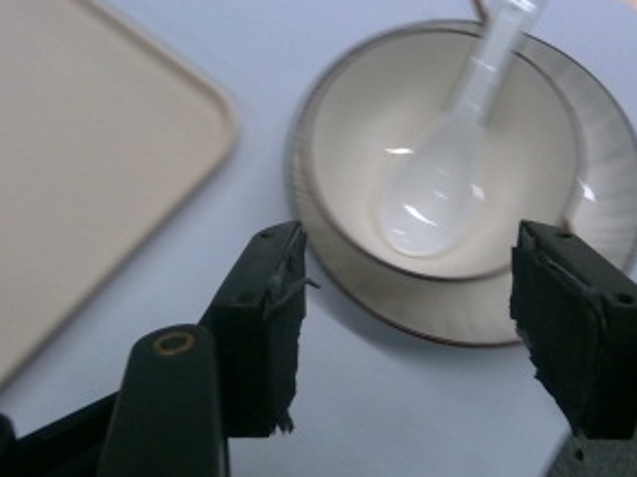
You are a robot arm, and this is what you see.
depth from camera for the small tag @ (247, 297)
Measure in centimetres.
I can't tell, because I don't see any small tag.

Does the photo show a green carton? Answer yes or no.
No.

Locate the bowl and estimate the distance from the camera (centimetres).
(353, 147), 22.5 centimeters

